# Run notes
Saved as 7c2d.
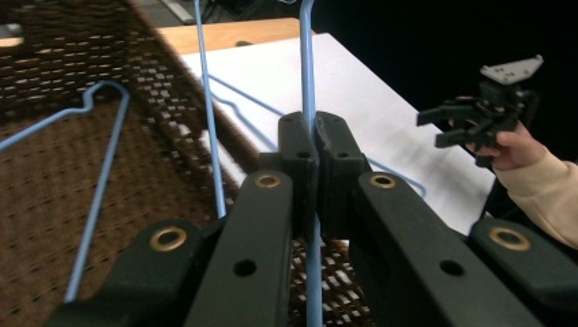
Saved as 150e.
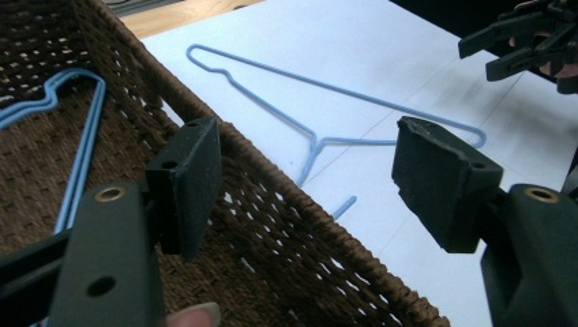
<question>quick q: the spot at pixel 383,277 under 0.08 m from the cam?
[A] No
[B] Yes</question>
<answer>[A]</answer>
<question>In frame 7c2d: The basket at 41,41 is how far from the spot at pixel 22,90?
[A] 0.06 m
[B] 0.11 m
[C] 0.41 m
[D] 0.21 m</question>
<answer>[A]</answer>
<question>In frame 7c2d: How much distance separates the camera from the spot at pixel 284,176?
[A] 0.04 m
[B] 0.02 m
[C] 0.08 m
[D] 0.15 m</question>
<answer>[C]</answer>
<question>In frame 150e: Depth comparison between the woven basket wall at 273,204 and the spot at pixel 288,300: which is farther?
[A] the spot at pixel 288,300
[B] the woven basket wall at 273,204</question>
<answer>[A]</answer>
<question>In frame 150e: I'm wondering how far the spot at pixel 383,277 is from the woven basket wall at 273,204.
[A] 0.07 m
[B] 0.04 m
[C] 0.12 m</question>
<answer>[A]</answer>
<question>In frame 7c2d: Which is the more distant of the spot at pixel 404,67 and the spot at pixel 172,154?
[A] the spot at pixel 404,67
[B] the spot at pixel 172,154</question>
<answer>[A]</answer>
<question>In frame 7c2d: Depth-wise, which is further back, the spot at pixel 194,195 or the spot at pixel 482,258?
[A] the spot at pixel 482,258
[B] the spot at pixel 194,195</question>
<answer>[B]</answer>
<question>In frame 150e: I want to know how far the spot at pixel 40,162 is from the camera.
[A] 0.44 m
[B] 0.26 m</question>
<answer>[B]</answer>
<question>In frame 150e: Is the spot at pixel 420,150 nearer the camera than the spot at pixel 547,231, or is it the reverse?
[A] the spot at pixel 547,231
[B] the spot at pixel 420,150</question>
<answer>[A]</answer>
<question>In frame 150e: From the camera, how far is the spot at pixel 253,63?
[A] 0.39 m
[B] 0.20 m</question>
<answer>[A]</answer>
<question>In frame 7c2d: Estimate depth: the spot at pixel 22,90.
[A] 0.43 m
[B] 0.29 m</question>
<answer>[B]</answer>
